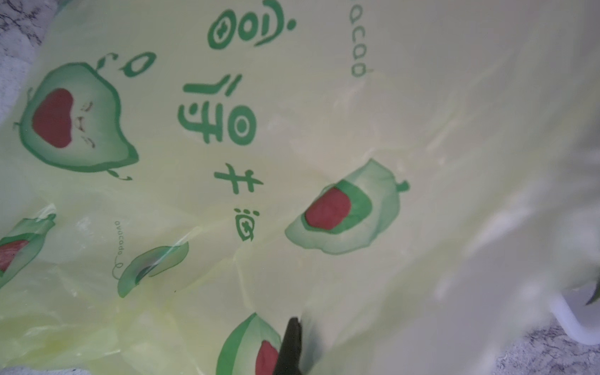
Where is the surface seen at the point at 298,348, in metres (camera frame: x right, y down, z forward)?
(0.000, 0.048, 0.074)

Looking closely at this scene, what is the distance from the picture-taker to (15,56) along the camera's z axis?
7.19 inches

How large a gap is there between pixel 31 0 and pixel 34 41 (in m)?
0.028

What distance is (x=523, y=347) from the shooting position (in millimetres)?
328

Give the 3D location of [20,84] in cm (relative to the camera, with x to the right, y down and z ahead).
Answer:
(-21.7, -7.5, 18.3)

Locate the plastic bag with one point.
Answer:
[317,125]

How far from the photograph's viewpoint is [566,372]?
35.3 cm

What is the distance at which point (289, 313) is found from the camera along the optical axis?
0.153 m

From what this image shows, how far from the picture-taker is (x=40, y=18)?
7.31 inches

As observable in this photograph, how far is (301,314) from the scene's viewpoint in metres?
0.141

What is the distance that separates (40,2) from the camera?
0.185 m

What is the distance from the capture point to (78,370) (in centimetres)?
21.0
